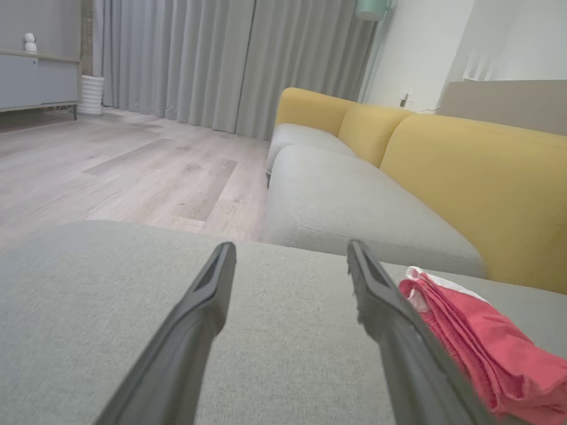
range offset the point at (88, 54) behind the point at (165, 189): 1.22 m
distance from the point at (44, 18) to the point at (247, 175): 2.28 m
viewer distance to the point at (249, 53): 3.47 m
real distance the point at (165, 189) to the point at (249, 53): 2.60 m
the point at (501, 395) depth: 0.21 m
